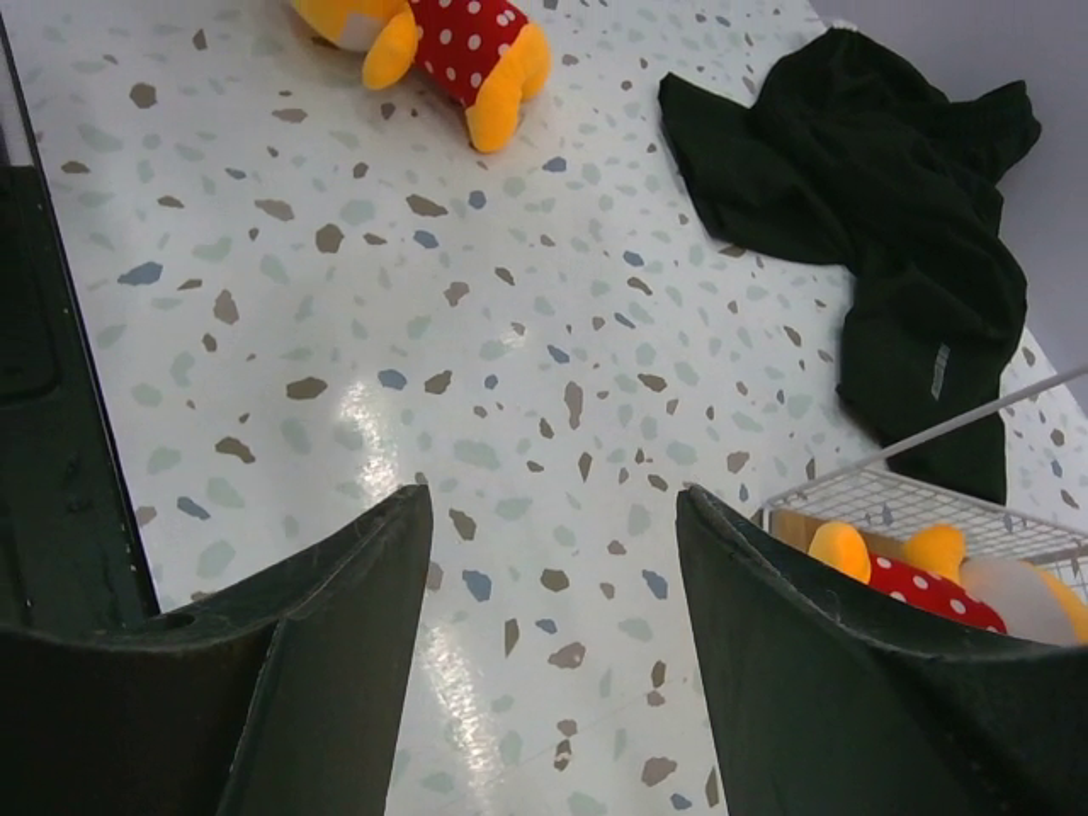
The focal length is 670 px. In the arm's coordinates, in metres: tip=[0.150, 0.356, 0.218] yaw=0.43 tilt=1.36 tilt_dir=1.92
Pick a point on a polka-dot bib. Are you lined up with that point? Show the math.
Polka-dot bib: pixel (466, 34)
Where the gripper would land, going straight down: (412, 638)
Gap right in the image ~ -0.012 m, after correcting for the viewing angle (in raw pixels, the point is right of the landing spot)
Gap up in the image ~ 0.343 m
Image right, in the arm's axes = (cos(yaw), sin(yaw)) = (cos(0.43), sin(0.43)) = (0.909, 0.417)
Image up, in the arm's axes = (-sin(yaw), cos(yaw)) = (-0.417, 0.909)
Move = gap right * image right + gap up * image up = -0.012 * (0.909, 0.417) + 0.343 * (-0.417, 0.909) = (-0.154, 0.307) m
Target = tip + move = (0.150, 0.356) + (-0.154, 0.307) = (-0.004, 0.663) m
Distance to move = sqrt((-0.154)**2 + 0.307**2) = 0.343 m
Lined up (within 0.02 m)? 0.343 >= 0.02, so no
